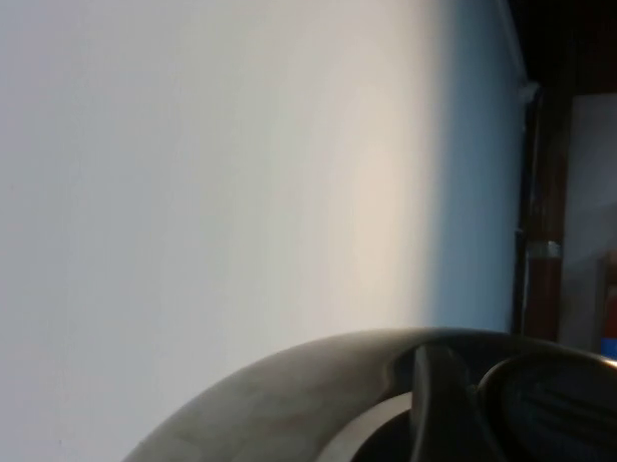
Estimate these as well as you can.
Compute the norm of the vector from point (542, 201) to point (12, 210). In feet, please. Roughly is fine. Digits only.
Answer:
8
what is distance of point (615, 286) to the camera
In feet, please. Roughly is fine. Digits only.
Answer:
8
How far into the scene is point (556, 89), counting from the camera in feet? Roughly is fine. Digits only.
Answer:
8
